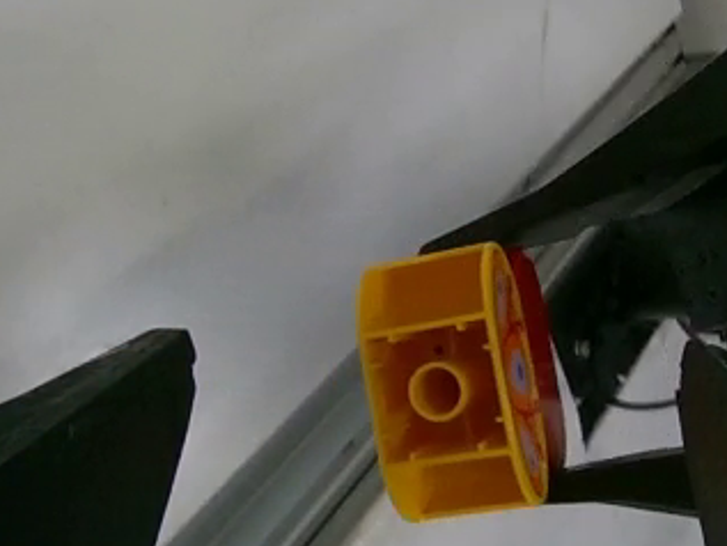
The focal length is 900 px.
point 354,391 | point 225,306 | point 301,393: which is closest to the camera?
point 225,306

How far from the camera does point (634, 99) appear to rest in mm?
694

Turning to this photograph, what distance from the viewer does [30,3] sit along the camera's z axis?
0.321 meters

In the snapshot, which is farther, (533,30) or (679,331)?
(679,331)

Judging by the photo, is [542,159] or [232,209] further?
[542,159]

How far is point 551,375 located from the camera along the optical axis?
0.245 m

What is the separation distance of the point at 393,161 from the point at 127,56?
0.154 m

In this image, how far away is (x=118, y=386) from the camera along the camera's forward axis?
12.5 centimetres

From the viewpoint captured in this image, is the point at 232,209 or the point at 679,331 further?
the point at 679,331

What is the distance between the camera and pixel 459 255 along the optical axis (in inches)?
8.23

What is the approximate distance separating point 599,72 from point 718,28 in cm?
22.9

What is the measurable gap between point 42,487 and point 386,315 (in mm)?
111

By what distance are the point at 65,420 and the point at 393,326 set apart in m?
0.104

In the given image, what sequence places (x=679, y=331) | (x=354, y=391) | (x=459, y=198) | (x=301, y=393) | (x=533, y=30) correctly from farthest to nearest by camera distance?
(x=679, y=331) > (x=533, y=30) > (x=459, y=198) > (x=354, y=391) > (x=301, y=393)

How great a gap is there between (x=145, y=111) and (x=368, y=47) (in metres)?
0.137

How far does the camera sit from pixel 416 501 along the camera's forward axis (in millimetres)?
209

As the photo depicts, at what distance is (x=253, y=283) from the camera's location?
39.0cm

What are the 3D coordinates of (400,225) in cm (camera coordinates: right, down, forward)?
(2.0, -2.4, 46.2)

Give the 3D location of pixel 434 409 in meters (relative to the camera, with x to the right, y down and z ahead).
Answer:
(0.016, 0.030, 0.202)

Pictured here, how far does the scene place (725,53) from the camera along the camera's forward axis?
0.196m

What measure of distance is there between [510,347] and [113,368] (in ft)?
0.343

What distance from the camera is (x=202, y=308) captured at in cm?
37.1

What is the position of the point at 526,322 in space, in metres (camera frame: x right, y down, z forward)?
(0.042, 0.013, 0.229)
